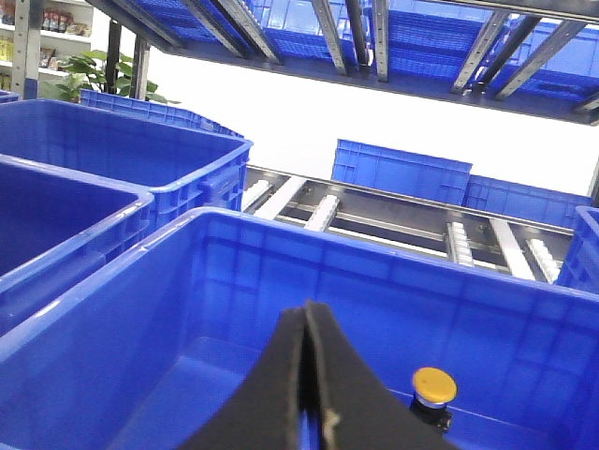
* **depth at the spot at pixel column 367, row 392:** 0.075 m
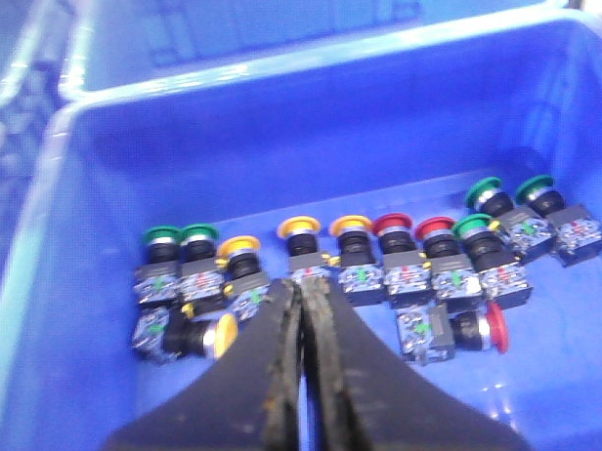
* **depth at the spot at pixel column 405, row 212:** 0.468 m
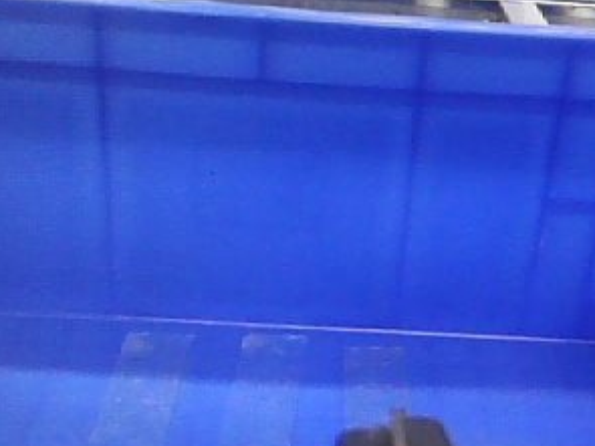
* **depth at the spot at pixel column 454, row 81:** 0.432 m
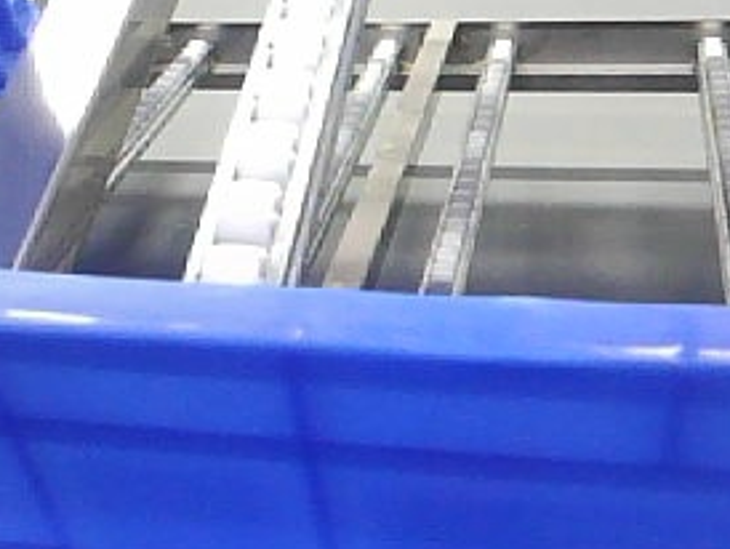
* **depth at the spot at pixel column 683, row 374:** 0.230 m
